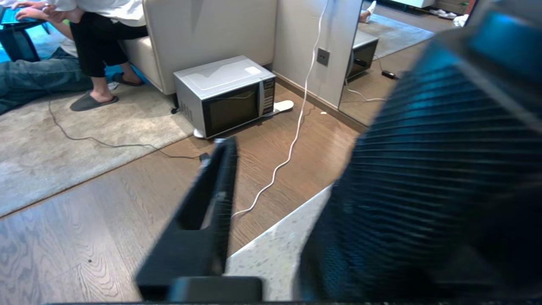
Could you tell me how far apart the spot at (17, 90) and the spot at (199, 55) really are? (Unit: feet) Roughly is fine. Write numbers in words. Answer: Four feet.
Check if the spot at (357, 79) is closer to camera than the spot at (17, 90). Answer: No.
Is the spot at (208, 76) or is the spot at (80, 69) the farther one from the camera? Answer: The spot at (80, 69).
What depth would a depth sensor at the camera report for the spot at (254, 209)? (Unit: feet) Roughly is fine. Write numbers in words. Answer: Four feet.
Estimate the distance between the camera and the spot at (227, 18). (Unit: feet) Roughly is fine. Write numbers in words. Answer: Five feet.
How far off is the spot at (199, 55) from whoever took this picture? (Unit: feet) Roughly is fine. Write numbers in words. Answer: Five feet.
